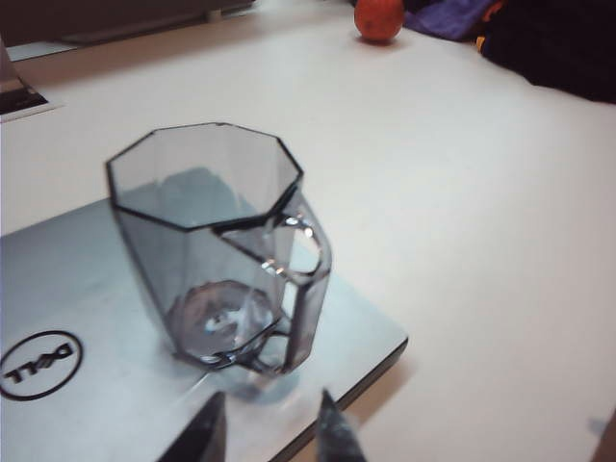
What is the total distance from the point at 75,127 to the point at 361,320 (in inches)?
14.09

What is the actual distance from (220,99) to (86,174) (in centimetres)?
18.7

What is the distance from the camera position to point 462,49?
2.304 ft

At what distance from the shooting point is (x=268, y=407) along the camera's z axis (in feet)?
0.70

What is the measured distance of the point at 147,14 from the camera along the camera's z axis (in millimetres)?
631

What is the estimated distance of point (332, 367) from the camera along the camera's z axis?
23.4 centimetres

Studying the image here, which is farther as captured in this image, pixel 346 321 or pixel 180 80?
pixel 180 80

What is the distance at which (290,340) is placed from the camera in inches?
7.16

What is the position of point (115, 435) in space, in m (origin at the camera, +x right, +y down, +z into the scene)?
(-0.091, 0.092, 0.199)

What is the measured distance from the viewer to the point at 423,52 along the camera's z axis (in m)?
0.68

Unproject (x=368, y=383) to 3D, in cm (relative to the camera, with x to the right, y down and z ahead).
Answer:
(2.9, 8.3, 24.1)

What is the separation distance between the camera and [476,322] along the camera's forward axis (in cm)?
28.9

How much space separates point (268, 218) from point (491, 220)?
0.889 feet

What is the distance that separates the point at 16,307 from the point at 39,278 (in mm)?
22

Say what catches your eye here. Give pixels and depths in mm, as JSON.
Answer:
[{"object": "closed laptop", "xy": [88, 318], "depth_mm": 245}, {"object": "cup", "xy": [218, 244], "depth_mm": 161}]

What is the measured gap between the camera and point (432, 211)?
377 millimetres

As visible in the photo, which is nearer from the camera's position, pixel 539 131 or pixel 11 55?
pixel 539 131

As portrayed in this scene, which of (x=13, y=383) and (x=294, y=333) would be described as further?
(x=13, y=383)
